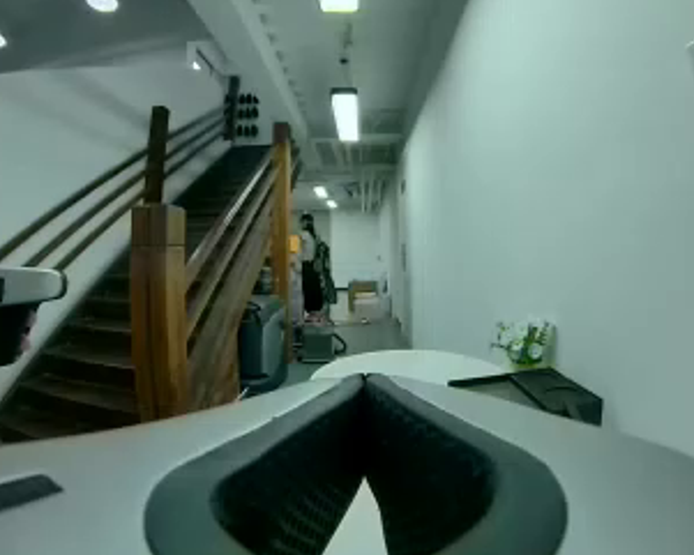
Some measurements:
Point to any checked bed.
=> Not in frame
Please tell me the depth of point <259, 65> as seen from the camera. Give it in m. Just the number.
=> 2.03
Tell me how far into the scene the black box @ <549, 390> sits, measured from the camera. Give it in m. Just the number.
=> 0.65
At what distance from the camera does point <434, 242> appear? Give it in m. Just the number.
=> 2.31
